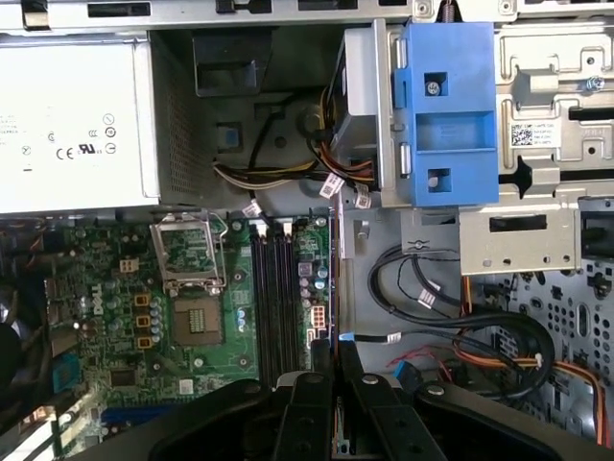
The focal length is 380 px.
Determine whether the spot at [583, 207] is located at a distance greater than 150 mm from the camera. Yep
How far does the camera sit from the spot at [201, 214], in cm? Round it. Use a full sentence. The range from the camera to the spot at [201, 214] is 30 cm.
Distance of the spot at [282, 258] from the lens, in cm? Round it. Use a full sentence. From the lens, the spot at [282, 258] is about 32 cm away.
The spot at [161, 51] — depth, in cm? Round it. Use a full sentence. Looking through the camera, the spot at [161, 51] is about 19 cm away.
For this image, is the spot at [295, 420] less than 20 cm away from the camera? Yep
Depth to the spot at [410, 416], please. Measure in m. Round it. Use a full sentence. The camera sees the spot at [410, 416] at a depth of 0.09 m.
